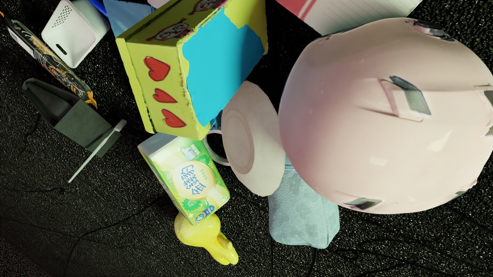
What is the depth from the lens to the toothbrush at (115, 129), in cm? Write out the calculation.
Edge pixels: (125, 120), (68, 183)
True size parallel to the image plane ≈ 17.5 cm
Apparent size = √((125 − 68)² + (183 − 120)²) = 85 px
Focal length ≈ 350 px
Distance = focal length × true size / apparent size = 350 × 17.5 / 85 = 72.1 cm
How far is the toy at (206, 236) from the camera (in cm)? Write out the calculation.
Edge pixels: (174, 221), (238, 256)
True size parallel to the image plane ≈ 18.1 cm
Apparent size = √((238 − 174)² + (256 − 221)²) = 73 px
Distance = focal length × true size / apparent size = 350 × 18.1 / 73 = 86.8 cm
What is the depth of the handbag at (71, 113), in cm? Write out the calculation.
Edge pixels: (23, 82), (110, 146)
True size parallel to the image plane ≈ 23.3 cm
Apparent size = √((110 − 23)² + (146 − 82)²) = 108 px
Distance = focal length × true size / apparent size = 350 × 23.3 / 108 = 75.5 cm
